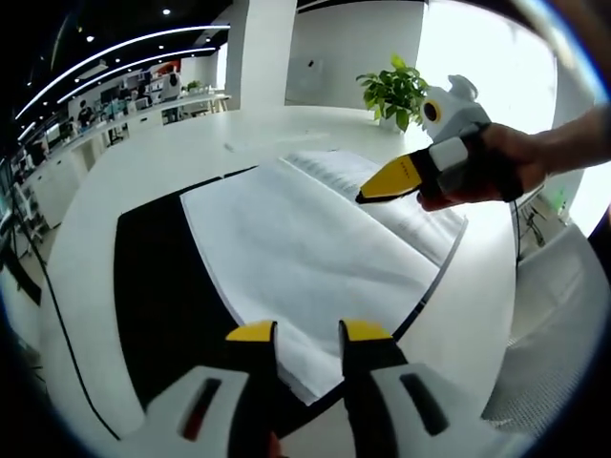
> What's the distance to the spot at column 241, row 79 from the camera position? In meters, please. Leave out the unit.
1.974
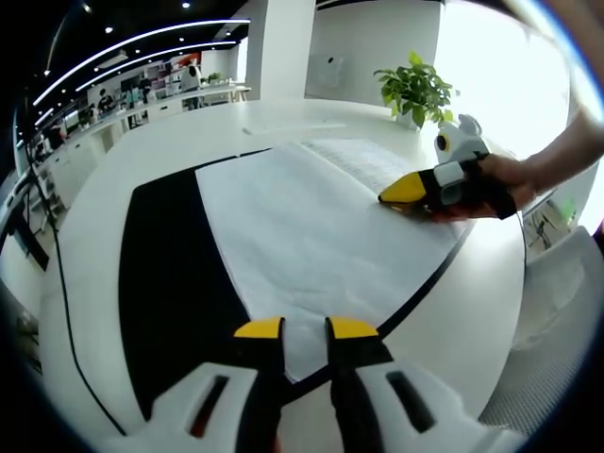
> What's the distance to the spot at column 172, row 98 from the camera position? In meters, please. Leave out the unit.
1.582
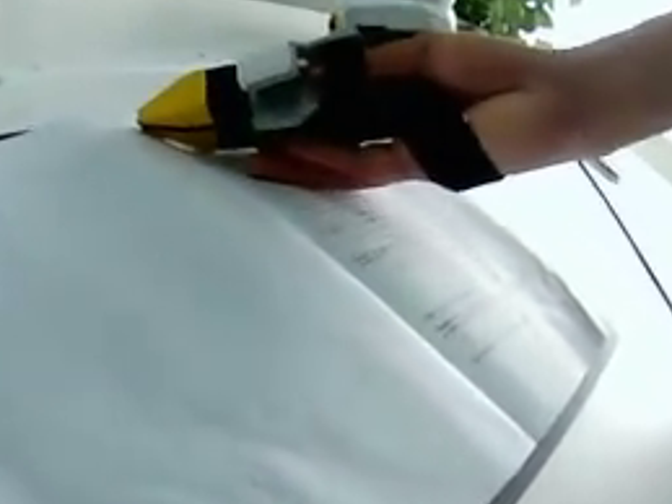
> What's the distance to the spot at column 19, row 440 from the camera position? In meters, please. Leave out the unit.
0.127
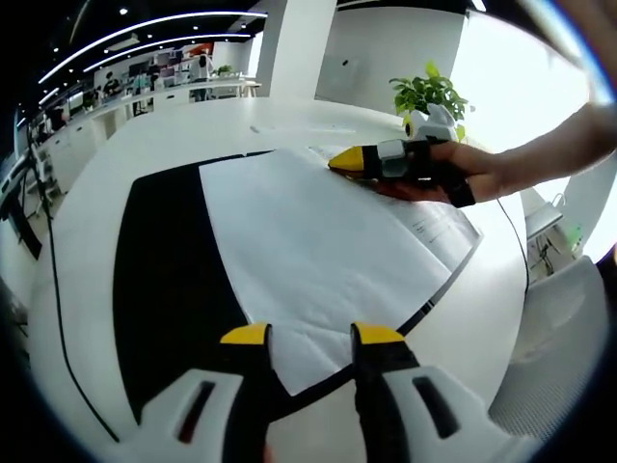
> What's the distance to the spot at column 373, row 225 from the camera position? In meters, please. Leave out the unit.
0.210
